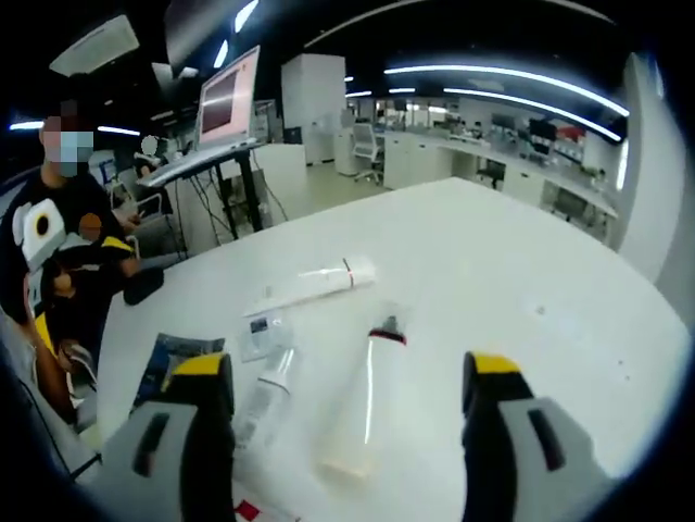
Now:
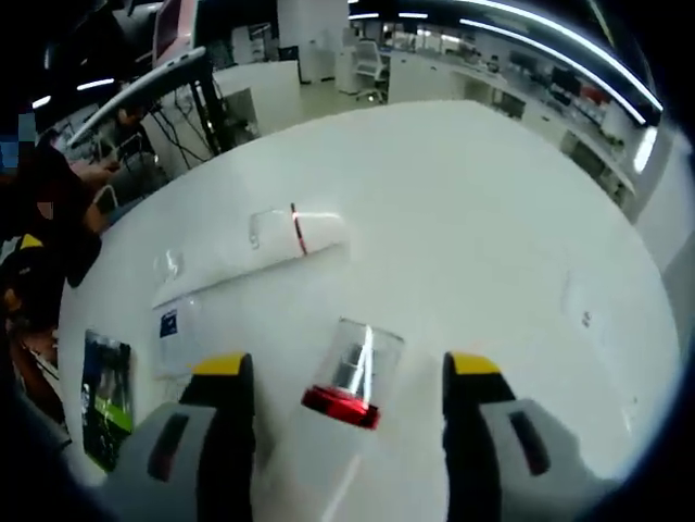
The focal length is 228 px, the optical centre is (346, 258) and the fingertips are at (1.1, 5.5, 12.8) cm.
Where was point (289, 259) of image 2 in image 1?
[342, 290]
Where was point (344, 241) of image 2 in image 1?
[376, 280]
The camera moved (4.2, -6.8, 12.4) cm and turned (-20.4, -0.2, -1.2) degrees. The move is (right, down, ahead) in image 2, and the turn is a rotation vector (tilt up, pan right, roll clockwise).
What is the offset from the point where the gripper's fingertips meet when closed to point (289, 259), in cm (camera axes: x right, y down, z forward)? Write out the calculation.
In image 1: (342, 290)
Lens distortion: small
Without the rotation = (342, 290) rotated by (20.4, 0.2, 1.2) degrees = (343, 208)
Disparity in x = 343 - 289 = 54 px
Pixels from centre = 343 - 346 = -3 px
Depth = (focal length * move right - pixels from centre * move ahead) / disparity = (228 * 4.2 - (-3) * 12.4) / 54 = (957.6 - (-37.2)) / 54 = 994.8 / 54 = 18.4 cm
Right of the camera = (x - centre x) * depth / focal length = (289 - 346) * 18.4 / 228 = -4.6 cm
Down from the camera = (y - centre y) * depth / focal length = (259 - 258) * 18.4 / 228 = 0.1 cm
Offset = (right, down, depth) - fingertips = (-4.6, 0.1, 18.4) - (1.1, 5.5, 12.8) = (-5.7, -5.4, 5.6) cm
Between the fingers? no
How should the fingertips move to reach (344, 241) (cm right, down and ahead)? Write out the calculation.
In image 1: (376, 280)
Lens distortion: small
Without the rotation = (376, 280) rotated by (20.4, 0.2, 1.2) degrees = (378, 198)
Disparity in y = 198 - 241 = -43 px
Pixels from centre = 198 - 258 = -60 px
Depth = (focal length * move down - pixels from centre * move ahead) / disparity = (228 * (-6.8) - (-60) * 12.4) / (-43) = (-1550.4 - (-744)) / (-43) = -806.4 / (-43) = 18.8 cm
Right of the camera = (x - centre x) * depth / focal length = (344 - 346) * 18.8 / 228 = -0.2 cm
Down from the camera = (y - centre y) * depth / focal length = (241 - 258) * 18.8 / 228 = -1.4 cm
Offset = (right, down, depth) - fingertips = (-0.2, -1.4, 18.8) - (1.1, 5.5, 12.8) = (-1.3, -6.9, 6.0) cm
Between the fingers? no
